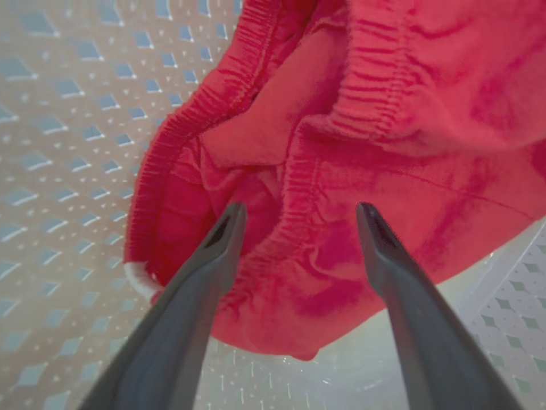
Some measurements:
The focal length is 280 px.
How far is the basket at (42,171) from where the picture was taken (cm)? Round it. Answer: Around 8cm
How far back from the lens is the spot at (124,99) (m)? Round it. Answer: Around 0.09m
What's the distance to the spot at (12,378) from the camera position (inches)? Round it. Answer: Around 3in
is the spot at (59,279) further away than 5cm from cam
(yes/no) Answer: Yes
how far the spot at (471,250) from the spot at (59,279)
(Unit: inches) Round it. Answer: Around 6in
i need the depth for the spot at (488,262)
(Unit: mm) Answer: Around 149mm
